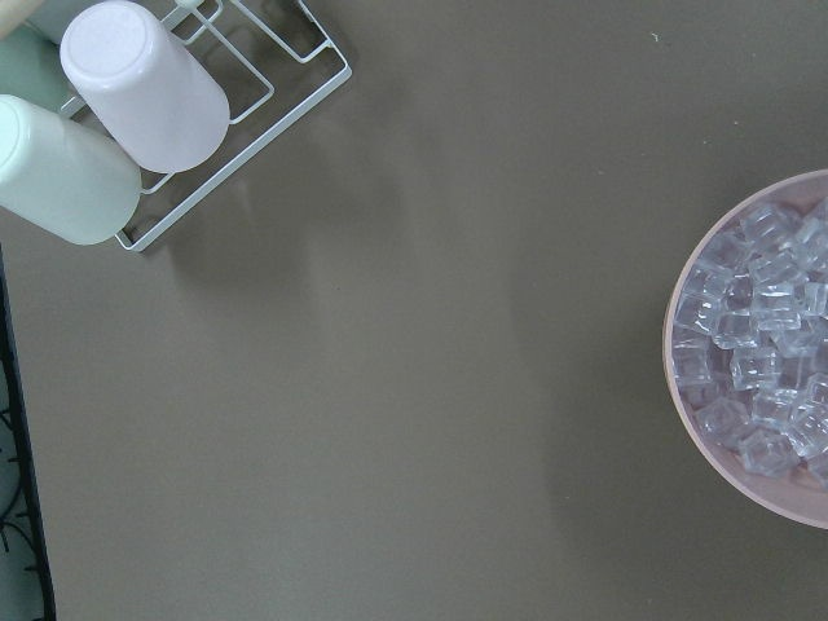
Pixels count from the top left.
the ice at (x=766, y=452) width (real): 0.031 m
